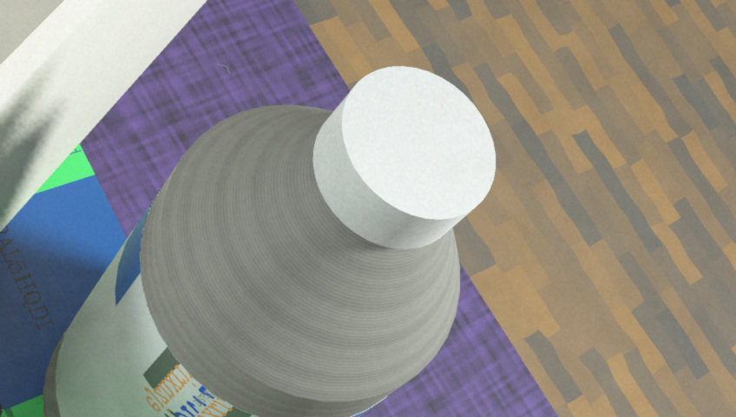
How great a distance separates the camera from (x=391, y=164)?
227 millimetres

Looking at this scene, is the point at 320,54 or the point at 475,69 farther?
the point at 475,69

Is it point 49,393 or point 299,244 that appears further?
point 49,393

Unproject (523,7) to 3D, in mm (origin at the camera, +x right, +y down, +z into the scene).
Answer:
(160, -206, 1365)

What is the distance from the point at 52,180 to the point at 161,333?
4.77 inches

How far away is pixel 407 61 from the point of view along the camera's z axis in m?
1.268

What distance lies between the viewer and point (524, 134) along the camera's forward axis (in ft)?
4.238

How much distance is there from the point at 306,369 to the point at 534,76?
1.106m

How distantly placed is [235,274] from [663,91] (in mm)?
1208

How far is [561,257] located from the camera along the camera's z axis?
124.6cm

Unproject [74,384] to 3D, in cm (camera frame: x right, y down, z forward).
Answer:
(-7.0, 4.2, 31.5)

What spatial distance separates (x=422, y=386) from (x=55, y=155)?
0.127m

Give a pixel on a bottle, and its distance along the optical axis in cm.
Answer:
[286, 262], 24.2 cm

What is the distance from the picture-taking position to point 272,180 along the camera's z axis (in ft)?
0.805

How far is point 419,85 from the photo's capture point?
0.778 ft

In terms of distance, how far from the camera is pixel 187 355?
0.260 metres

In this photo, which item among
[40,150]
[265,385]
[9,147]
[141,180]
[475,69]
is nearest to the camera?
[265,385]

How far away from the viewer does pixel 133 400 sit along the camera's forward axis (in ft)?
0.942
